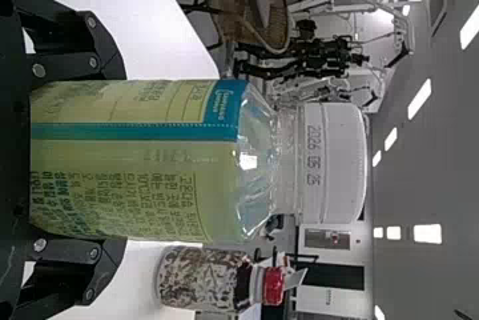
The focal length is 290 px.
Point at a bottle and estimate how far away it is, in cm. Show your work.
Location: (209, 279)
Edge pixels: (157, 276), (283, 286)
Size in pixels = √((283 − 157)² + (286 − 276)²) = 126 px
Physical size ≈ 13.5 cm
Distance = focal length × physical size / size in pixels = 290 × 13.5 / 126 = 31.1 cm
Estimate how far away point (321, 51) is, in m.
2.714
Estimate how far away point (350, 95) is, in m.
3.843
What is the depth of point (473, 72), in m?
3.495
